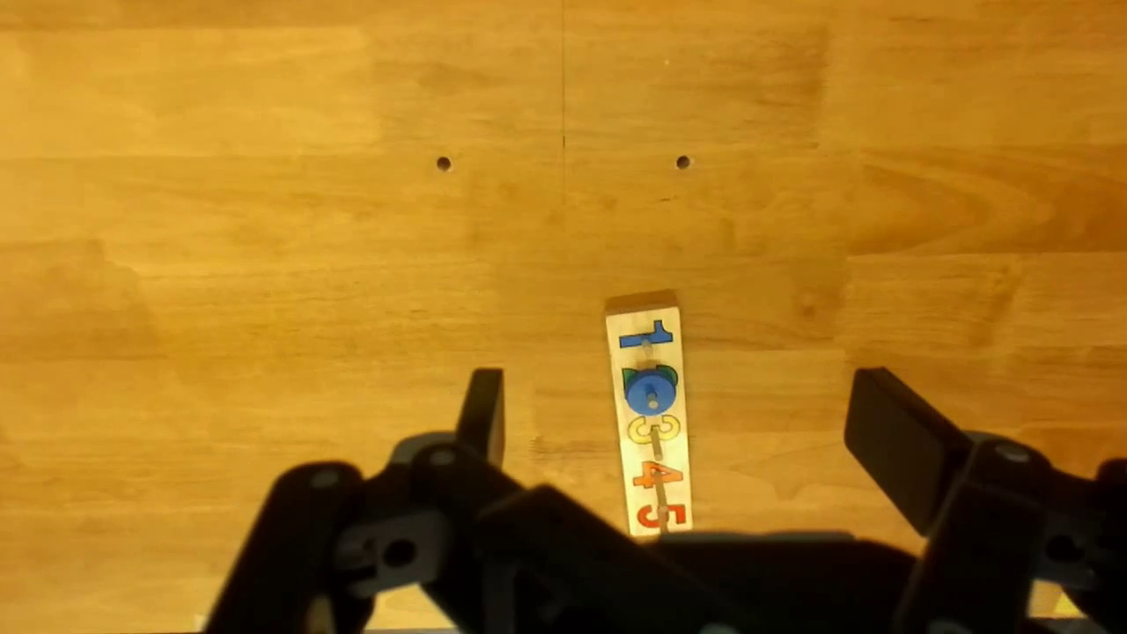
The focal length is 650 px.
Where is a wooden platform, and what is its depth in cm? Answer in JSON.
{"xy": [623, 415], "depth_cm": 50.7}
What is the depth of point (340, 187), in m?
0.437
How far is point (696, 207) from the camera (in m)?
0.443
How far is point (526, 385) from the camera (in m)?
0.502
